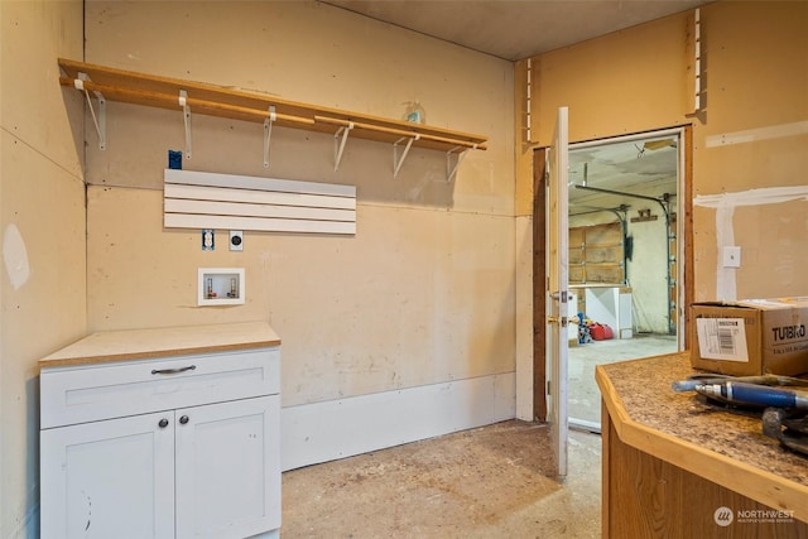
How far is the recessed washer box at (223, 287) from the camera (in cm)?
206.6
